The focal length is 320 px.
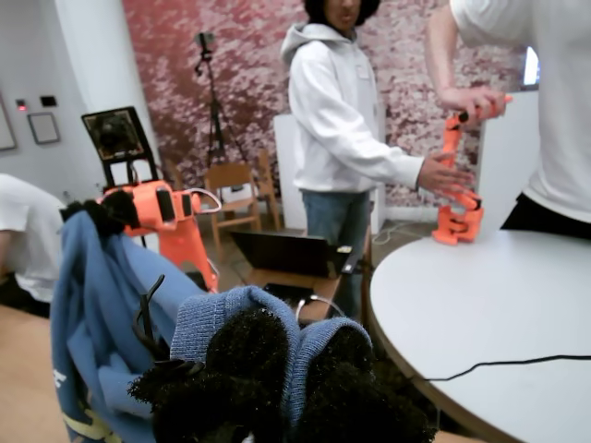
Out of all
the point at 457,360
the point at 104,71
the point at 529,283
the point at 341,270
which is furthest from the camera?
the point at 104,71

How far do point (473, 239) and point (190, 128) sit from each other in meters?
1.966

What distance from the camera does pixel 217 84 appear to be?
201.3 centimetres

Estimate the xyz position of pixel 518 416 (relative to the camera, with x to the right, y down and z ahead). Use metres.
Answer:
(0.269, 0.240, 0.377)

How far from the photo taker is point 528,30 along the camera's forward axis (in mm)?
627

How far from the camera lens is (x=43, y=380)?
552 millimetres

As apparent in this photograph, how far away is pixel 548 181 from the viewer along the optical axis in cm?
71.1

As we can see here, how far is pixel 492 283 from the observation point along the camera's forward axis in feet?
2.034

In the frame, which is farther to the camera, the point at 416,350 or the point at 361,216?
the point at 361,216

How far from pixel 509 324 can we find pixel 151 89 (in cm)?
242.1

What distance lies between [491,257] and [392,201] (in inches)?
52.16

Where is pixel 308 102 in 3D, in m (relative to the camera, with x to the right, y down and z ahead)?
(0.036, -0.297, 0.822)

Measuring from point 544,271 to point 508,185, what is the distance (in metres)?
1.254

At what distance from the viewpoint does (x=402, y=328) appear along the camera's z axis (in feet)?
1.780

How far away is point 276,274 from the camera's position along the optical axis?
913 millimetres

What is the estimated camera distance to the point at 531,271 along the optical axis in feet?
2.096

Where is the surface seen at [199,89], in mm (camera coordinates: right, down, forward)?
(-625, -838, 2074)

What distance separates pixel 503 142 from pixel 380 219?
74.4 cm

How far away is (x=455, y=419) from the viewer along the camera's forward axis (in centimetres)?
41.6

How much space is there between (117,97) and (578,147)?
74.33 inches

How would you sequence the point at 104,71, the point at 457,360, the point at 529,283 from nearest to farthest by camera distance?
the point at 457,360, the point at 529,283, the point at 104,71

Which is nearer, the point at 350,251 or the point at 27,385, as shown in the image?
the point at 27,385

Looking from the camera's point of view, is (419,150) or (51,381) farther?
(419,150)
